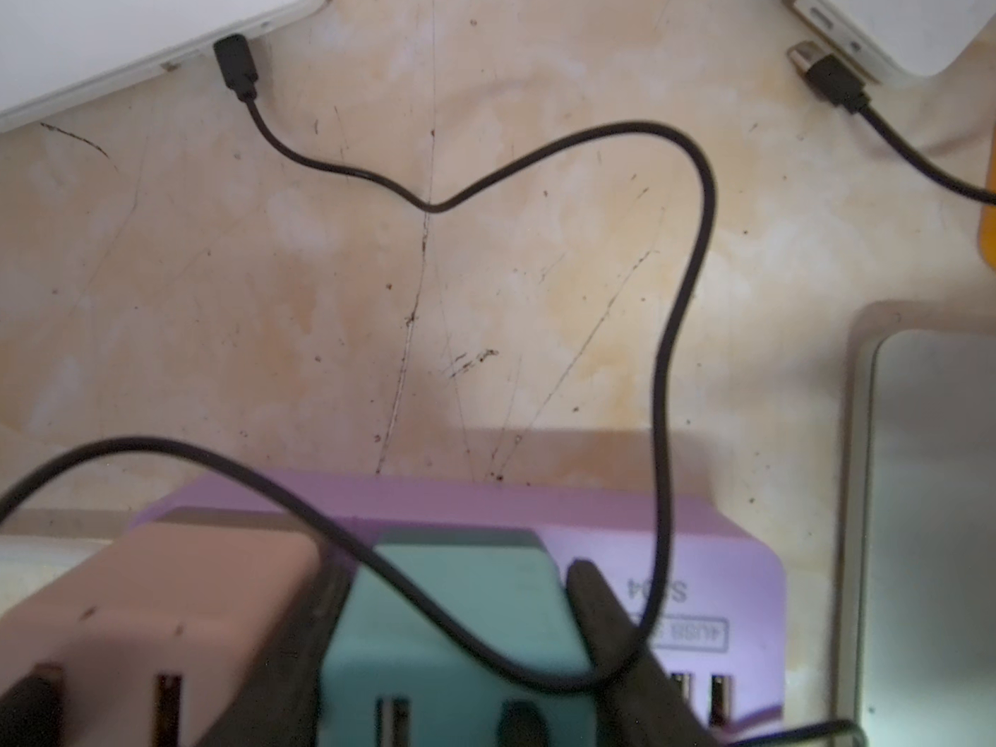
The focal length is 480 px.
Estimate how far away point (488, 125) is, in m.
0.146
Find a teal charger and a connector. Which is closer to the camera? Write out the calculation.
Teal charger: at (406, 692), depth ≈ 6.6 cm
Connector: at (830, 78), depth ≈ 13.8 cm
Depths: 6.6 < 13.8
Answer: teal charger
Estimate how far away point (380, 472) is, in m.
0.143
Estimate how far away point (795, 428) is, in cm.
14.3
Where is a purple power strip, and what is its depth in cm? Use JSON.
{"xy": [722, 628], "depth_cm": 11.2}
